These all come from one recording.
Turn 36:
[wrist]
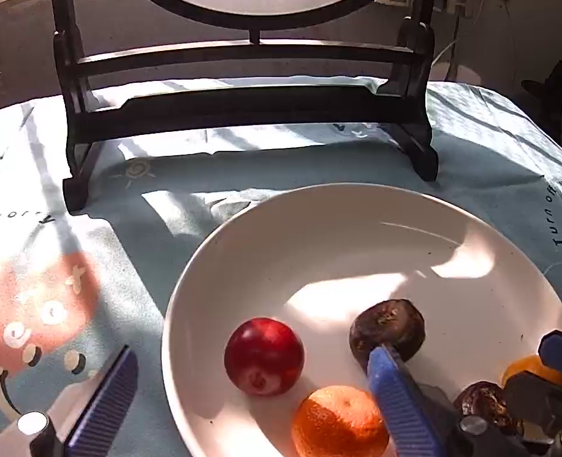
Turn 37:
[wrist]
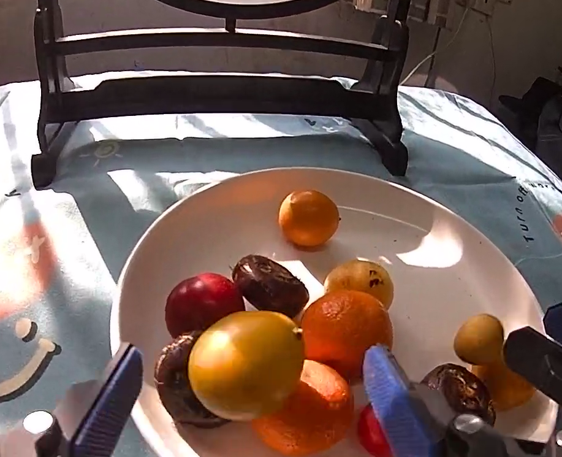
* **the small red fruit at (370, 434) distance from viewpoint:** 140 millimetres
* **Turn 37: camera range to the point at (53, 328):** 180 millimetres
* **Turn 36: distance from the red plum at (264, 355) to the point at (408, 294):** 125 millimetres
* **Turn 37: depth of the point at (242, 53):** 888 millimetres
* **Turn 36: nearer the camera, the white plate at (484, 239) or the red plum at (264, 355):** The red plum
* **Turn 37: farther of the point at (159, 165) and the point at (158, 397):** The point at (159, 165)
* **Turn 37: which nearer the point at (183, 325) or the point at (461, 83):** The point at (183, 325)
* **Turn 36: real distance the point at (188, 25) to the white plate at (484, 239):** 843 millimetres
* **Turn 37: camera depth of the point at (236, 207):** 257 millimetres
